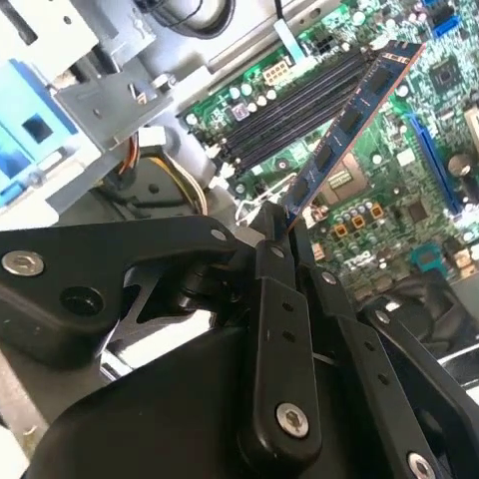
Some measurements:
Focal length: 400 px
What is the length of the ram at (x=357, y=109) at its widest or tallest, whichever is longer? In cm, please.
Approximately 7.2cm

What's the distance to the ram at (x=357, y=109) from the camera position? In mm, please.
Approximately 142mm

